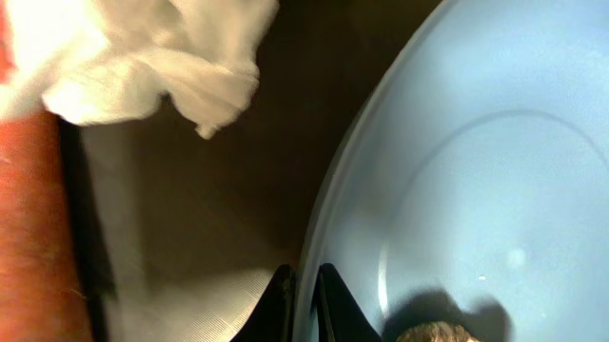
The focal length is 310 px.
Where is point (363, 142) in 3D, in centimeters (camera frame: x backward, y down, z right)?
(-10.5, -1.0, 1.9)

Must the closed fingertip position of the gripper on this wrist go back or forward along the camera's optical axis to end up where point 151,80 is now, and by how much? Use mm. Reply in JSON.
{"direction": "back", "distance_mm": 17}

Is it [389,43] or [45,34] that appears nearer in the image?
[45,34]

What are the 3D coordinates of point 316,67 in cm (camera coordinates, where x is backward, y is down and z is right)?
(-10.1, -3.4, 0.3)

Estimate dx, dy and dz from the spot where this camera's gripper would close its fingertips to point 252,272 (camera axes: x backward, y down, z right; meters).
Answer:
(-0.009, 0.000, -0.017)

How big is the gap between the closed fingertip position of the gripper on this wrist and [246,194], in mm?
33

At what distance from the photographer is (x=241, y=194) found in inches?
3.95

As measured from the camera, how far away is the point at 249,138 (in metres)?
0.099

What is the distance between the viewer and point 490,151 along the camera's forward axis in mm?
121

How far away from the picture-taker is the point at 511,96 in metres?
0.117

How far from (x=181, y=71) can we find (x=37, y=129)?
0.038 meters

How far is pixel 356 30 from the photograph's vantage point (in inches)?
4.05

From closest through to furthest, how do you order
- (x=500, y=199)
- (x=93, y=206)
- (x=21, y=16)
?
(x=21, y=16)
(x=93, y=206)
(x=500, y=199)

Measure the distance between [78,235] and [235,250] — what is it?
0.047m

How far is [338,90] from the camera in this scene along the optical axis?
0.104m

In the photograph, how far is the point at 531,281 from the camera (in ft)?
0.434

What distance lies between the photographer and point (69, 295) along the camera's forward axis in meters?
0.081

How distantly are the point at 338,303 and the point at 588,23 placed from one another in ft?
0.409

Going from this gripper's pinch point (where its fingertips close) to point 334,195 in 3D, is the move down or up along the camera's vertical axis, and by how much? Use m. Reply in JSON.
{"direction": "up", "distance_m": 0.026}

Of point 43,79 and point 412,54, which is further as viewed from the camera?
point 412,54

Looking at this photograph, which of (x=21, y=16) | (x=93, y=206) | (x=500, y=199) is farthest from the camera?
(x=500, y=199)

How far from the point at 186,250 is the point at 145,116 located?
44 mm

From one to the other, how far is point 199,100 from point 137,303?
68mm

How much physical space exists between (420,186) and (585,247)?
8.4cm

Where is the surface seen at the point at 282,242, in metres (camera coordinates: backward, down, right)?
(-0.105, 0.024, -0.008)

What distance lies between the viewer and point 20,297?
7.1 centimetres

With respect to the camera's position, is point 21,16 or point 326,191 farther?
point 326,191
